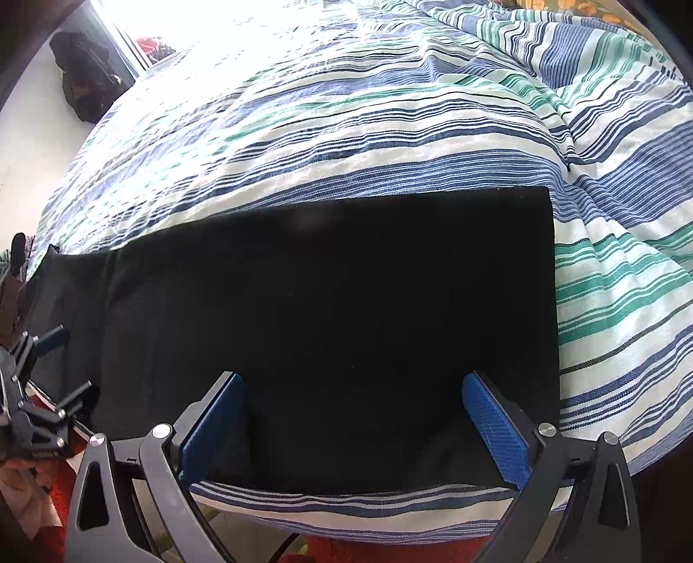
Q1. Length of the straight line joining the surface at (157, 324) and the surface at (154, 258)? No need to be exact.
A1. 5 centimetres

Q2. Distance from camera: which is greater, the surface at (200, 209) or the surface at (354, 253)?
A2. The surface at (200, 209)

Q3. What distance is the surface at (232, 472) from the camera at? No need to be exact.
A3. 10 centimetres

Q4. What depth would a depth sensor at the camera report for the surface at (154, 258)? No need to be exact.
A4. 14 centimetres

